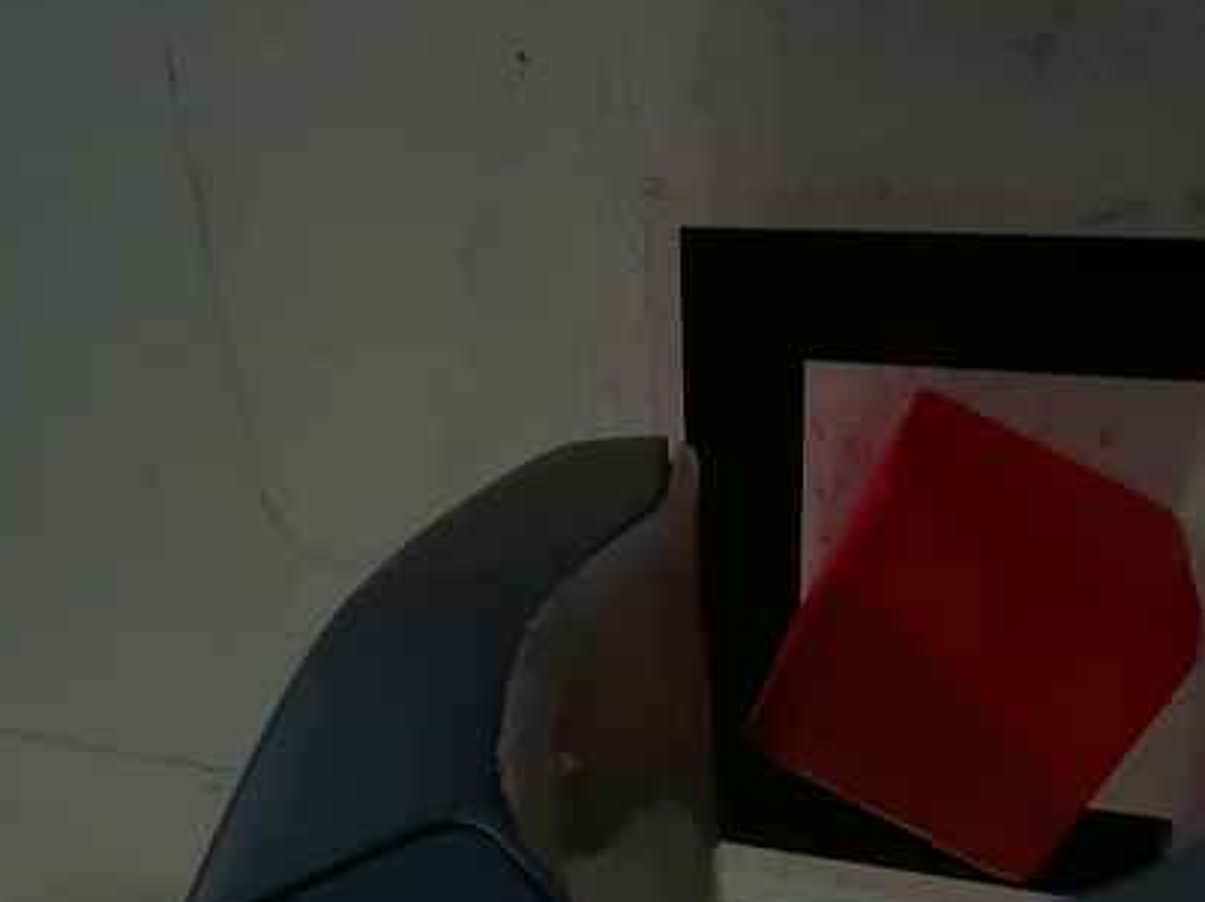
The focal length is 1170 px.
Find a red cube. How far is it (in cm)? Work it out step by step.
Pixel: (996, 633)
Edges: (829, 560), (1145, 725)
Size in the image = √((1145 − 829)² + (725 − 560)²) = 356 px
Physical size ≈ 4.0 cm
Depth = focal length × physical size ÷ size in the image = 1170 × 4.0 ÷ 356 = 13.1 cm
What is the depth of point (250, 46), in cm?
17.2
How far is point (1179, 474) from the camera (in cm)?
16.0
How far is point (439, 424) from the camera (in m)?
0.190
